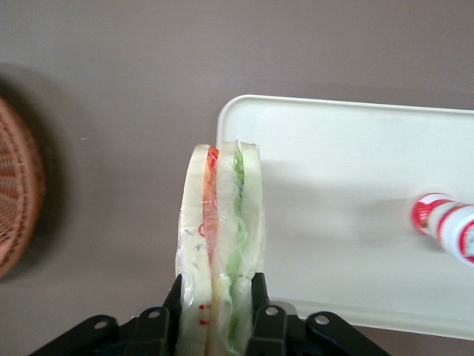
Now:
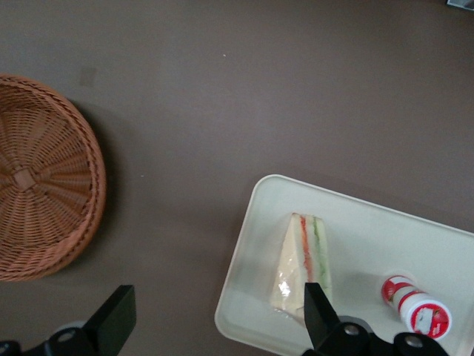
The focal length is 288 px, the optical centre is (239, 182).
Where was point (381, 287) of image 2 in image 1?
[411, 212]
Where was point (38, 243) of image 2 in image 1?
out of view
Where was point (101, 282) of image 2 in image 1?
[72, 274]
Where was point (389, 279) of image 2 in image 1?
[419, 201]
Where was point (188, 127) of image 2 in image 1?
[122, 62]
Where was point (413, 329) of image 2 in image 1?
[464, 256]
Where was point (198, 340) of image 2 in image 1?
hidden
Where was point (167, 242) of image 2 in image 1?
[133, 212]
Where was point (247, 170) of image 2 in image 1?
[208, 100]
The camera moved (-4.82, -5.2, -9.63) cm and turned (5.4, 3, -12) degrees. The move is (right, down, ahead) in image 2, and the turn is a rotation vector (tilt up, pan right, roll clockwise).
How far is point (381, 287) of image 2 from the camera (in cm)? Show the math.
Same point in image 1: (411, 212)
Lens distortion: small
Corrected for the turn = (411, 212) rotated by (-5.4, -3, 12) degrees = (382, 272)
Parallax in y = 272 − 287 = -15 px
Pixels from centre = 272 − 182 = 90 px
Depth = (focal length × move down − pixels from centre × move ahead) ÷ parallax = (288 × (-5.2) − 90 × (-9.63)) ÷ (-15) = (-1497.6 − (-866.7)) ÷ (-15) = -630.9 ÷ (-15) = 42.1 cm
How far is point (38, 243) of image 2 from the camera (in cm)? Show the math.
Same point in image 1: out of view, so can't triangulate
Depth ≈ 43.8 cm
